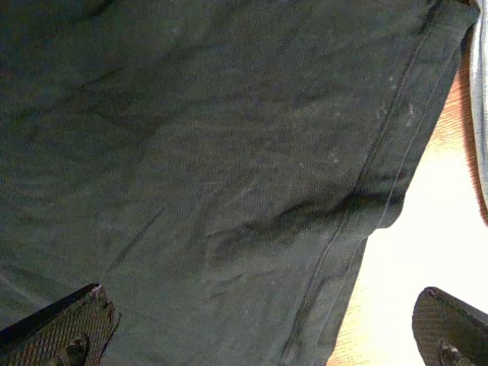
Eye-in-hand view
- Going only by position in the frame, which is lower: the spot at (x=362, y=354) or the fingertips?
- the spot at (x=362, y=354)
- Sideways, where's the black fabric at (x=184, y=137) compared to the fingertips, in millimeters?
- 55 mm left
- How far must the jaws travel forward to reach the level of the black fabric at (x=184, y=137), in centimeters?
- 15.0 cm
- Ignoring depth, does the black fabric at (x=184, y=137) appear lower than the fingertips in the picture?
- no
